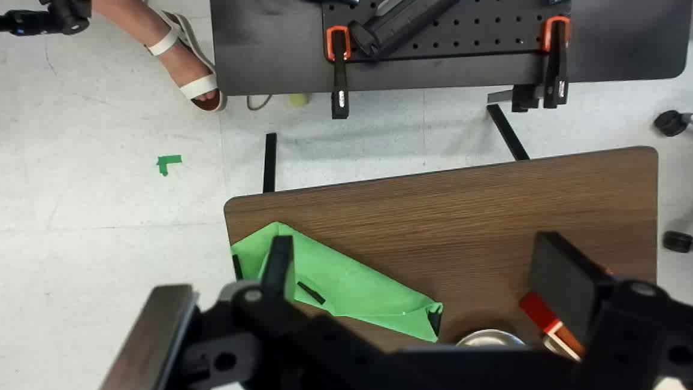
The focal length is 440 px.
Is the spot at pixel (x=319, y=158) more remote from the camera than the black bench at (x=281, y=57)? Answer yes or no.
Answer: Yes
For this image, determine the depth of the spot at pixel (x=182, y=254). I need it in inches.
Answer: 59.4 in
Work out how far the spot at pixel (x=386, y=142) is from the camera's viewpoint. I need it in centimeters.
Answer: 143.0 cm
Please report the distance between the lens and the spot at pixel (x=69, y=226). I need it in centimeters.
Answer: 149.5 cm
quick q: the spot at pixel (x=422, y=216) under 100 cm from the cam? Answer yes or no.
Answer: Yes
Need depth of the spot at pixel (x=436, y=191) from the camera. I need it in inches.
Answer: 25.9 in
